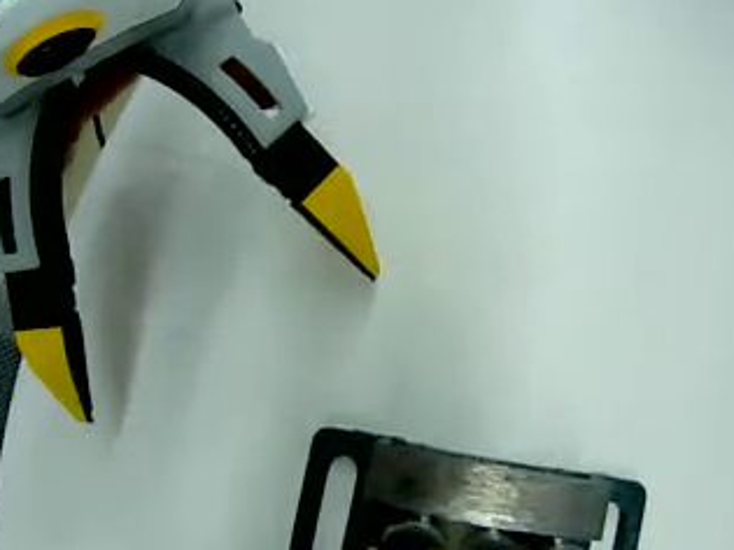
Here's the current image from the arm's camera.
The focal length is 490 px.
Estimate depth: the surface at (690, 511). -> Approximately 15.7 centimeters.
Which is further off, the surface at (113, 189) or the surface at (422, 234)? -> The surface at (113, 189).
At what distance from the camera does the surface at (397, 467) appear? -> Approximately 14.3 centimeters.
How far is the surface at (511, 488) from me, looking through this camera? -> Approximately 13.6 centimeters.
